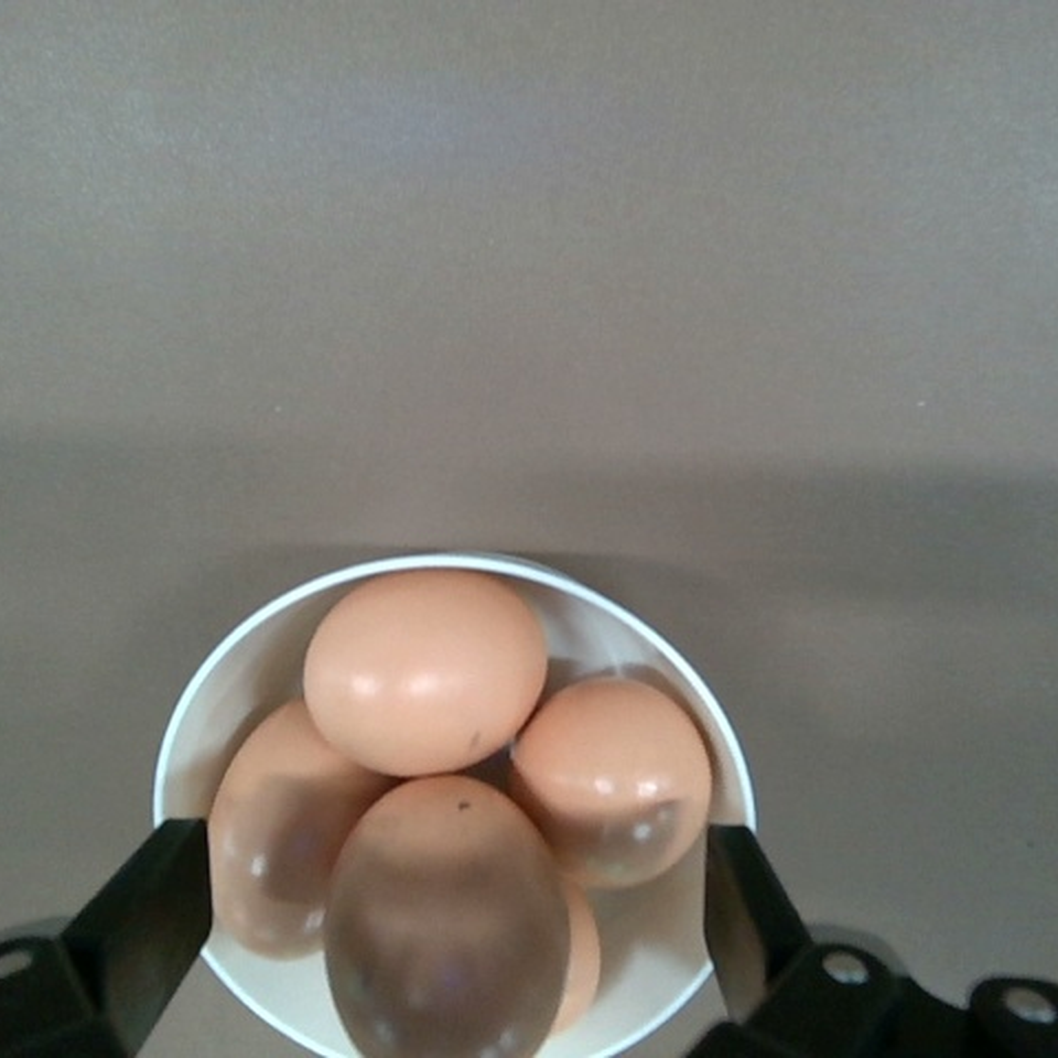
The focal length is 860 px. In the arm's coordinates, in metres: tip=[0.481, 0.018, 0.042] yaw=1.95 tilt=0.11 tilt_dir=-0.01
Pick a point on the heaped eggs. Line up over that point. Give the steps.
Heaped eggs: pixel (448, 827)
Where the gripper would land: (465, 842)
Offset right in the picture ≈ -0.002 m
Offset up in the picture ≈ 0.009 m
Picture right, in the arm's axes = (cos(yaw), sin(yaw)) = (cos(1.95), sin(1.95)) = (-0.370, 0.929)
Picture up, in the arm's axes = (-sin(yaw), cos(yaw)) = (-0.929, -0.370)
Move = offset right · picture right + offset up · picture up = -0.002 · (-0.370, 0.929) + 0.009 · (-0.929, -0.370) = (-0.008, -0.005) m
Target = tip + move = (0.481, 0.018) + (-0.008, -0.005) = (0.473, 0.013) m
Distance to move = √((-0.008)² + (-0.005)²) = 0.009 m
Lined up before the move (within 0.02 m)? 0.009 < 0.02, so yes
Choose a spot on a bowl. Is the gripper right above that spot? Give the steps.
Bowl: pixel (230, 684)
Where the gripper would land: (465, 842)
Offset right in the picture ≈ -0.049 m
Offset up in the picture ≈ 0.027 m
Picture right, in the arm's axes = (cos(yaw), sin(yaw)) = (cos(1.95), sin(1.95)) = (-0.370, 0.929)
Picture up, in the arm's axes = (-sin(yaw), cos(yaw)) = (-0.929, -0.370)
Move = offset right · picture right + offset up · picture up = -0.049 · (-0.370, 0.929) + 0.027 · (-0.929, -0.370) = (-0.007, -0.056) m
Target = tip + move = (0.481, 0.018) + (-0.007, -0.056) = (0.474, -0.038) m
Distance to move = √((-0.007)² + (-0.056)²) = 0.056 m
Lined up (within 0.02 m)? 0.056 ≥ 0.02, so no
